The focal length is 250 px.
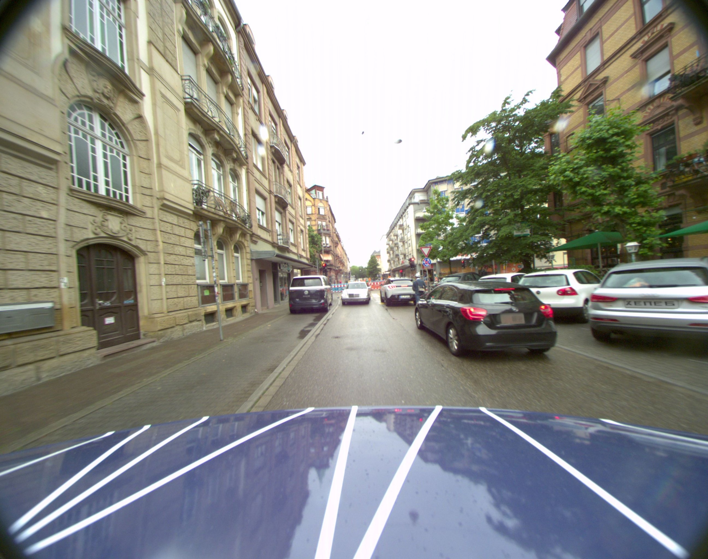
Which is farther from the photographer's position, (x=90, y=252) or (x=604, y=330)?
(x=90, y=252)

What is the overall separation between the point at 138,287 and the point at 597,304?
1065cm

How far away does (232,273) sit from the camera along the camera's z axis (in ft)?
36.8

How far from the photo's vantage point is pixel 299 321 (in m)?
11.6

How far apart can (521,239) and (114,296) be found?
19569mm

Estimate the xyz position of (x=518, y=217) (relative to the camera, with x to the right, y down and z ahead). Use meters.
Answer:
(10.48, -4.15, 15.96)

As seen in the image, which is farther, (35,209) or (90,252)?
(90,252)

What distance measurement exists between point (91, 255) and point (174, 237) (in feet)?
7.41

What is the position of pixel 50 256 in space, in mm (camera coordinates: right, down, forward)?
(-5591, -477, 4559)

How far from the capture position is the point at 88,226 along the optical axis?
536cm

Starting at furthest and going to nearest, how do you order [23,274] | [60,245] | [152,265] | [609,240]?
1. [609,240]
2. [152,265]
3. [60,245]
4. [23,274]

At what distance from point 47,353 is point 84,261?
6.94ft

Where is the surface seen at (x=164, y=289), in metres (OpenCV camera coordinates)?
(-5.52, 0.21, 7.17)

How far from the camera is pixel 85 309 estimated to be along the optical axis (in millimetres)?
5437

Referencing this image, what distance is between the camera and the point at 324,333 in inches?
320

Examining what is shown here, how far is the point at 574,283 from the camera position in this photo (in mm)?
6850

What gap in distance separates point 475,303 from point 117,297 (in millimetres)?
8242

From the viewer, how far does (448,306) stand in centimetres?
589

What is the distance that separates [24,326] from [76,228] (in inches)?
84.8

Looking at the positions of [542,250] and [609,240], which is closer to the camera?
[609,240]

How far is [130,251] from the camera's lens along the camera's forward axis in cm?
639

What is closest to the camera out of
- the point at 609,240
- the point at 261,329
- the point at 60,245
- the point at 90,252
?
the point at 60,245

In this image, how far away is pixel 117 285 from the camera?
6.17m
